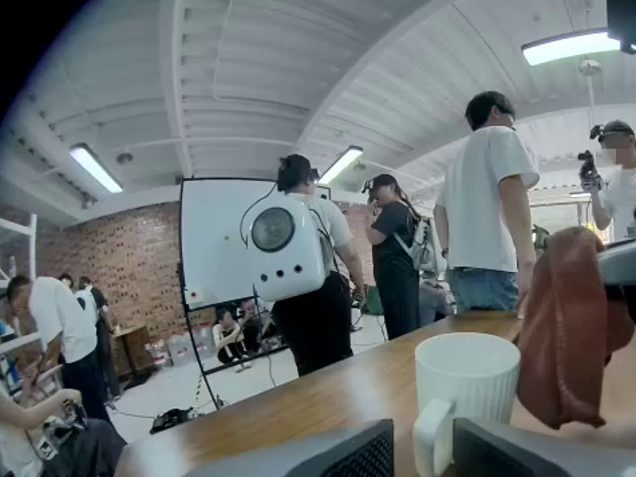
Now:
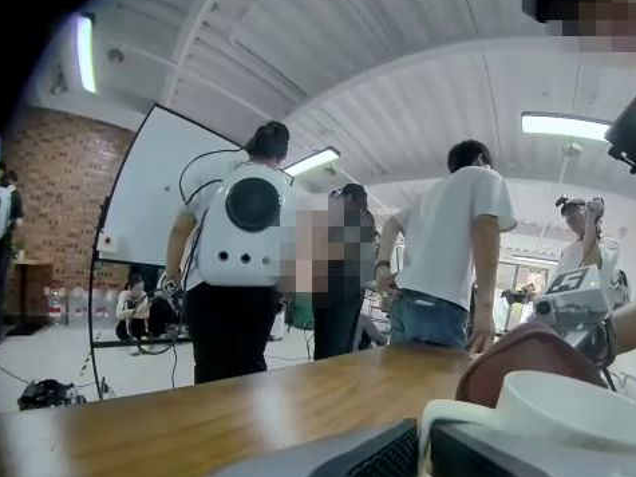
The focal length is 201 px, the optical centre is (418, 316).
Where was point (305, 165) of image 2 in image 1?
[335, 170]
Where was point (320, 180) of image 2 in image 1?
[354, 177]
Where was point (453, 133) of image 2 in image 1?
[463, 90]
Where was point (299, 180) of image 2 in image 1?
[336, 183]
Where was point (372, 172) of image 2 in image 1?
[400, 152]
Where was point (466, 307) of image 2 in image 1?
[510, 269]
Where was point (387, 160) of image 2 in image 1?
[409, 137]
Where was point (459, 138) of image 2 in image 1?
[471, 93]
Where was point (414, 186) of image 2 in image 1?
[444, 153]
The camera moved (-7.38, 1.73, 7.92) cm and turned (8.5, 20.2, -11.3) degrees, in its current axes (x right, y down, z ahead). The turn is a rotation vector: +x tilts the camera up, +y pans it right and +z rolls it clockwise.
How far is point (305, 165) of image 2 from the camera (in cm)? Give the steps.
In image 1: (335, 170)
Lens distortion: too large to triangulate
Estimated depth ≈ 192.8 cm
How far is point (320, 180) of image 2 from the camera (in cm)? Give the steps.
In image 1: (354, 177)
Lens distortion: too large to triangulate
Estimated depth ≈ 261.8 cm
